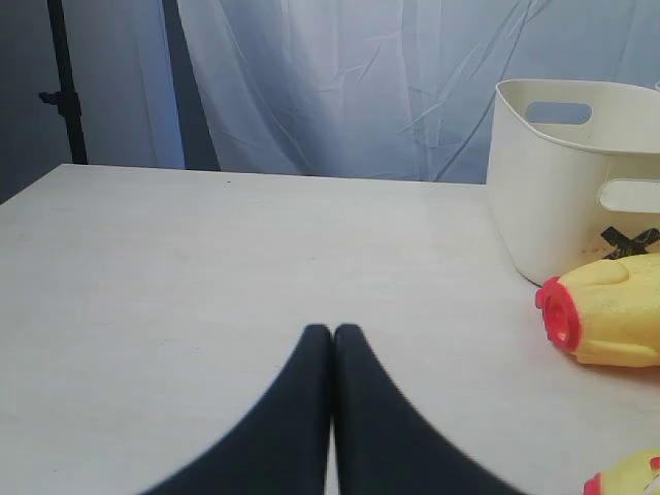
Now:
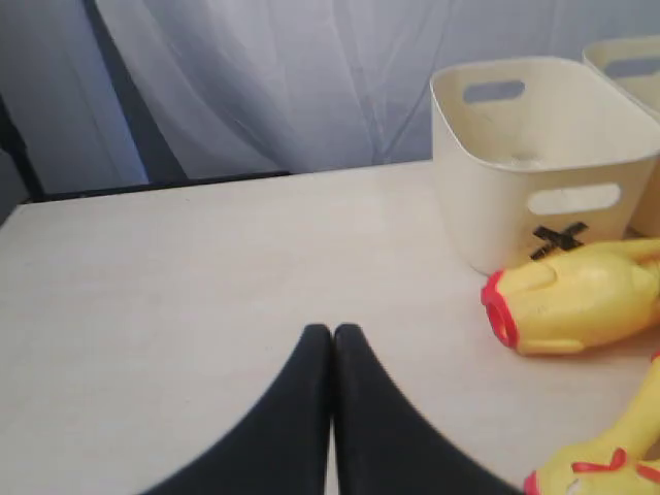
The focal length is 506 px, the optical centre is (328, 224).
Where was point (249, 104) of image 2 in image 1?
[301, 114]
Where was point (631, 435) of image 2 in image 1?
out of view
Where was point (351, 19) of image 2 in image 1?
[417, 37]
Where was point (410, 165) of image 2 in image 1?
[460, 183]
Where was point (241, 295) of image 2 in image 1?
[268, 266]
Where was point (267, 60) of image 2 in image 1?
[327, 69]
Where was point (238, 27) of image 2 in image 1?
[305, 33]
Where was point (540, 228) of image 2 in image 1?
[610, 230]
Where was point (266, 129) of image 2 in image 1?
[313, 142]
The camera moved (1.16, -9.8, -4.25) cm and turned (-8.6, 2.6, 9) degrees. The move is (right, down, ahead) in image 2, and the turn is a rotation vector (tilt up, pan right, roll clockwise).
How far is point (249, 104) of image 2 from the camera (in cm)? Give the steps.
Same point in image 1: (301, 114)
Lens distortion: small
Without the rotation = (301, 114) rotated by (8.6, -2.6, -9) degrees = (252, 39)
Disparity in y = 39 − 104 = -65 px
Pixels from centre = 39 − 224 = -185 px
Depth = (focal length × move down − pixels from centre × move ahead) / disparity = (506 × (-9.8) − (-185) × (-4.25)) / (-65) = (-4958.8 − 786.25) / (-65) = -5745.05 / (-65) = 88.4 cm
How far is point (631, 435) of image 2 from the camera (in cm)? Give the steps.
Same point in image 1: out of view, so can't triangulate
Depth ≈ 33.8 cm
